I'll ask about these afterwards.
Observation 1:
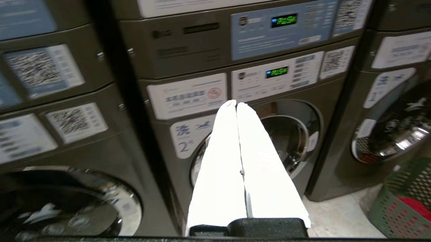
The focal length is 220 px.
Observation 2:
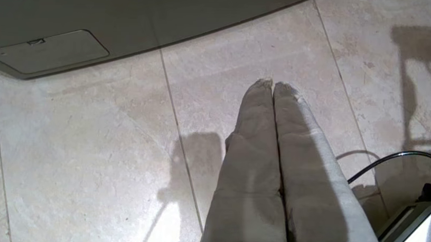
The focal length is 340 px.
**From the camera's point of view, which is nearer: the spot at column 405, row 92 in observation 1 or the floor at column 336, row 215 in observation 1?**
spot at column 405, row 92 in observation 1

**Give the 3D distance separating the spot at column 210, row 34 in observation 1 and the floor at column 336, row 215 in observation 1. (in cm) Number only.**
126.4

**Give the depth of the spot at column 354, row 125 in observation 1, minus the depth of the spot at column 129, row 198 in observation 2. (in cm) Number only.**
24.2

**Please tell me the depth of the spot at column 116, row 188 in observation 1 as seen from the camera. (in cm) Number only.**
69.6

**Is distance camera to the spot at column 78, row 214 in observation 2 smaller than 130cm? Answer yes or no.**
yes

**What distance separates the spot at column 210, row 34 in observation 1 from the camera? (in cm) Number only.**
47.5

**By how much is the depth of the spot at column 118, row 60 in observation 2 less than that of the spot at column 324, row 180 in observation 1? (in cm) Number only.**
45.0

